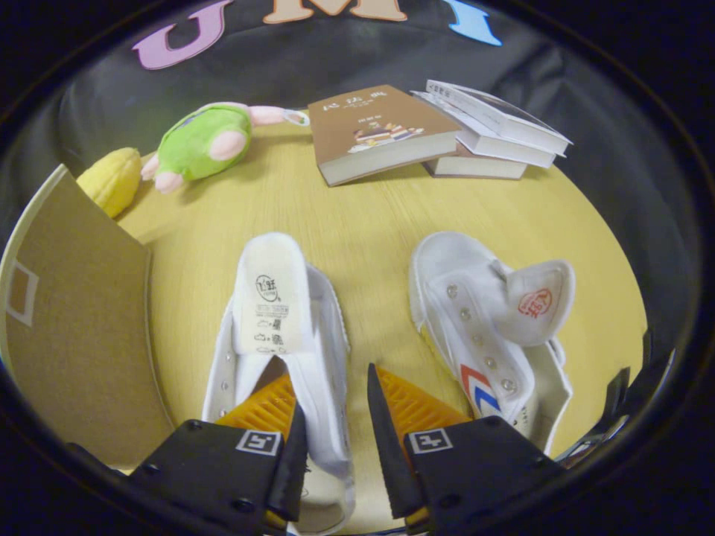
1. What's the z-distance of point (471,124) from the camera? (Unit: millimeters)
~261 millimeters
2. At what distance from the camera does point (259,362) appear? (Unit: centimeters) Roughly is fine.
~11 centimeters
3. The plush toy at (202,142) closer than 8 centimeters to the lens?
Nope
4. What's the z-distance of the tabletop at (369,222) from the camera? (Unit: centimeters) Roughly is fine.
~25 centimeters
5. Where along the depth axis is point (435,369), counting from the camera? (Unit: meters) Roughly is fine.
~0.17 meters
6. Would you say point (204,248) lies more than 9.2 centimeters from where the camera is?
Yep
